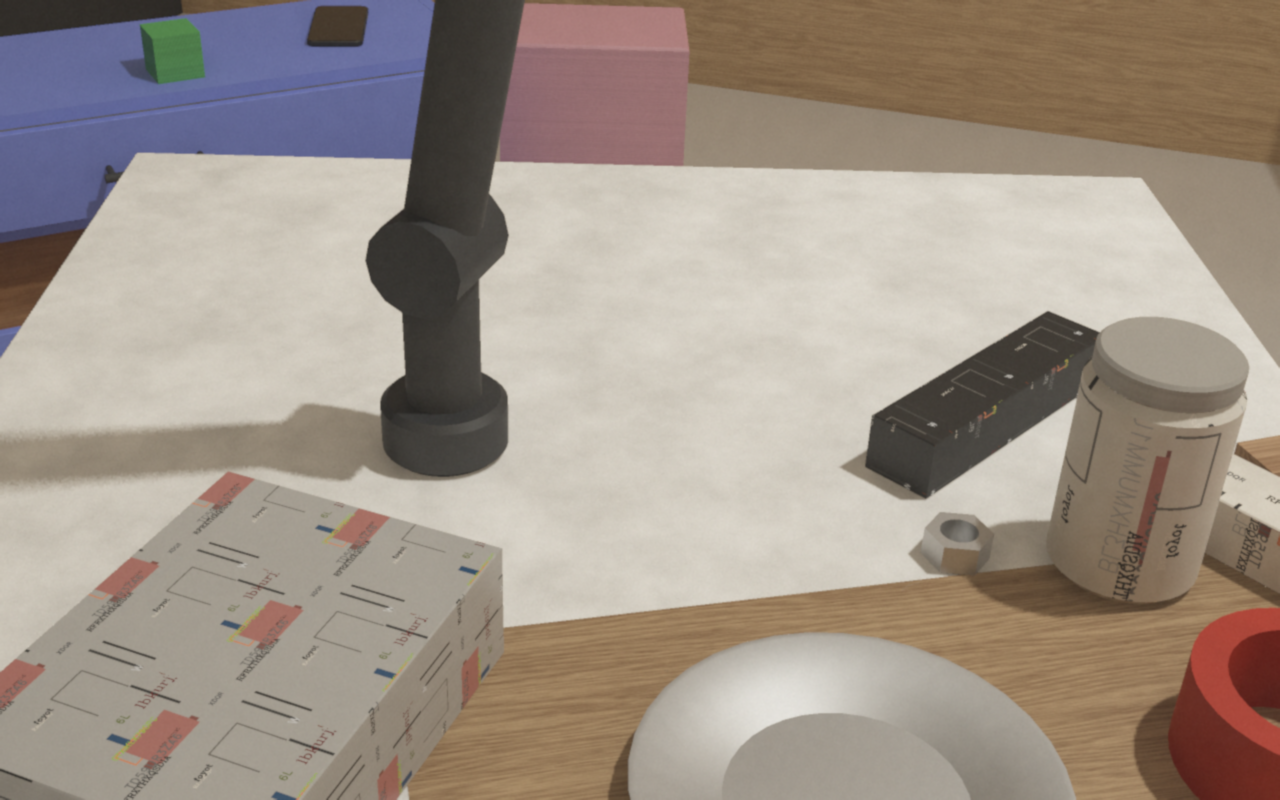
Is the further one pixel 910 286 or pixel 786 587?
pixel 910 286

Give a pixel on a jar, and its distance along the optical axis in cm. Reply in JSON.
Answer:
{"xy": [1147, 458], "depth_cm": 74.7}

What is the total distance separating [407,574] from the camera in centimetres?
69.5

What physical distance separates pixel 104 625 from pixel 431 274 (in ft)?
0.82

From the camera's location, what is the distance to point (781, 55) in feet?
12.25

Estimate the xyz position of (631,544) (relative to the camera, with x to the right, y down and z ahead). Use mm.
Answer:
(-5, 78, 828)

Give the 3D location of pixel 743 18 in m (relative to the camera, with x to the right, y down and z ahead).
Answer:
(0.251, -0.924, 3.715)

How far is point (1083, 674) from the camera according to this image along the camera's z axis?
751 mm

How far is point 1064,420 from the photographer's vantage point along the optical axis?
0.95m

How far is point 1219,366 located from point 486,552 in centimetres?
36.5

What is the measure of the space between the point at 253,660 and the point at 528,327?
42.3 cm

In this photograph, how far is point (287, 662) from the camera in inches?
25.31

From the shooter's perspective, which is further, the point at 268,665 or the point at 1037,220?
the point at 1037,220

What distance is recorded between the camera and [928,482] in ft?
2.84

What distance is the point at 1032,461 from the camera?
91.0cm

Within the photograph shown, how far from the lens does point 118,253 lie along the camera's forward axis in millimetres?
1097
